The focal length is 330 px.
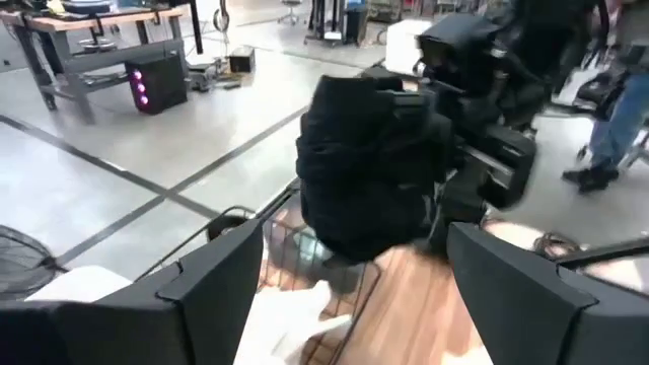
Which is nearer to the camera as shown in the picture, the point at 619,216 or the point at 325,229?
the point at 325,229

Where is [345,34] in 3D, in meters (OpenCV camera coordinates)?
(0.325, -2.615, 5.684)

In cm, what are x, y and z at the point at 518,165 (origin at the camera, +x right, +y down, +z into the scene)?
(12.9, -1.3, 21.9)

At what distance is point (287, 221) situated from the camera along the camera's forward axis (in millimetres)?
736

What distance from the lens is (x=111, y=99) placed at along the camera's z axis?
3.600m

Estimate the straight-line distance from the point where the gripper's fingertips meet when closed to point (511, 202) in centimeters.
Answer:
16.8

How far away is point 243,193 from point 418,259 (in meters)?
1.816

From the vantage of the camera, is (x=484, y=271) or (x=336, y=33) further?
(x=336, y=33)

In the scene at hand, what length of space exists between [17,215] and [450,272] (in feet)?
8.412

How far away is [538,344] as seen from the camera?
0.068 m

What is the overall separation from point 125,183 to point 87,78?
5.023ft

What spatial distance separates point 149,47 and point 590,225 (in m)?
4.147

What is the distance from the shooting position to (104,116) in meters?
3.266

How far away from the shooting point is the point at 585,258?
56.0 centimetres

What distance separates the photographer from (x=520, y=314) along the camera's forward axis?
0.073m

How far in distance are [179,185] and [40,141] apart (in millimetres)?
1504

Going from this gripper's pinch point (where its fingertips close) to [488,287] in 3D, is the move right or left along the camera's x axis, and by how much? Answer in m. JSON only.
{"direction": "right", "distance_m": 0.032}

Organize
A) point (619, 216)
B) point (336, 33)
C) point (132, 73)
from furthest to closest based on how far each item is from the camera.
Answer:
1. point (336, 33)
2. point (132, 73)
3. point (619, 216)

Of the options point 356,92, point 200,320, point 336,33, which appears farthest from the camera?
point 336,33

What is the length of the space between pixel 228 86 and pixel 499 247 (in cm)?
449.9

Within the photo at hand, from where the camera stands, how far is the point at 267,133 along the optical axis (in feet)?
10.333

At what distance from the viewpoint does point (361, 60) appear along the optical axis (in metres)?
5.131

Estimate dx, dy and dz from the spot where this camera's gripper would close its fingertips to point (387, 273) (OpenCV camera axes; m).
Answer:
(0.112, 0.155, 0.543)

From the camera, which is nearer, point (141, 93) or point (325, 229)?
point (325, 229)

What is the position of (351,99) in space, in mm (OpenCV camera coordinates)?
(18, -64, 244)

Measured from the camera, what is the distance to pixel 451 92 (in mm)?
262

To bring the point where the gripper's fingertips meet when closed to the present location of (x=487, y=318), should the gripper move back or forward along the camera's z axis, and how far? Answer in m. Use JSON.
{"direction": "back", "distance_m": 0.024}
